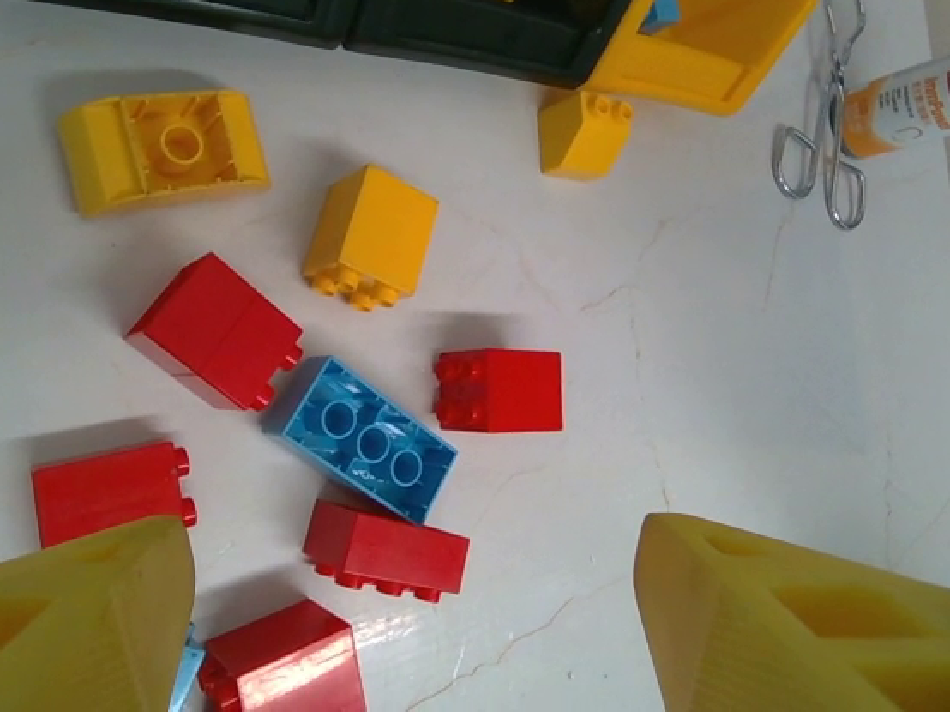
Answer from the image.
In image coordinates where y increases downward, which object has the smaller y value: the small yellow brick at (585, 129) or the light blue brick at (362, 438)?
the small yellow brick
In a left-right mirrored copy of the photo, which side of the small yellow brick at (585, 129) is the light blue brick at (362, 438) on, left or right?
right
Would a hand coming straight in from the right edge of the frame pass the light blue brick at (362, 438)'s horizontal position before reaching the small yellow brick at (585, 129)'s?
no
